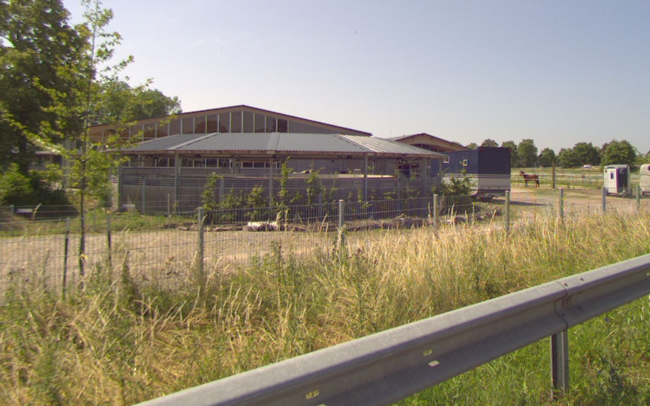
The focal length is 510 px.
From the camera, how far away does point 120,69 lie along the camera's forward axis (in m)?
7.62

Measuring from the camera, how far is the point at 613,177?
142ft

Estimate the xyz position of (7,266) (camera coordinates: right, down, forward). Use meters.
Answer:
(-6.92, 1.31, 11.69)

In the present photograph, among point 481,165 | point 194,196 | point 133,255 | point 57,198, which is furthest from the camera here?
point 481,165

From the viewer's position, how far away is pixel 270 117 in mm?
51874

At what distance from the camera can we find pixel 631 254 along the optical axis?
8510mm

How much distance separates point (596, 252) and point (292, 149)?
13355 millimetres

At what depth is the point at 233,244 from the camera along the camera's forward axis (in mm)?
15027

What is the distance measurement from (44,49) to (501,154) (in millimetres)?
29895

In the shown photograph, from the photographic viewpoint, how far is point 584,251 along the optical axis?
904cm

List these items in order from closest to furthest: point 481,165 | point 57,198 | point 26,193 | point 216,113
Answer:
point 26,193, point 57,198, point 481,165, point 216,113

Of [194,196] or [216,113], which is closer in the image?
[194,196]

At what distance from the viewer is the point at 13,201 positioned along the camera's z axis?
88.6ft

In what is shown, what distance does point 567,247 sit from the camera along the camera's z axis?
8969 mm

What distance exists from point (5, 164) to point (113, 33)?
89.9ft

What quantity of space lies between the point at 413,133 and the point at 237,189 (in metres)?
32.6

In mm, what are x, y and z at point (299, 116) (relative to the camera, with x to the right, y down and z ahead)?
(-2481, -8220, 49985)

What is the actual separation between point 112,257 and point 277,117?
1509 inches

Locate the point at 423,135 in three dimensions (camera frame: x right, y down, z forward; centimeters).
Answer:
(986, -649, 5053)

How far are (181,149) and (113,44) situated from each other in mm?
14406

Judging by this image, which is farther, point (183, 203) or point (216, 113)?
point (216, 113)

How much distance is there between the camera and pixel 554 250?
9.66m

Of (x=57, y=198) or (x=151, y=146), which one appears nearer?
(x=151, y=146)
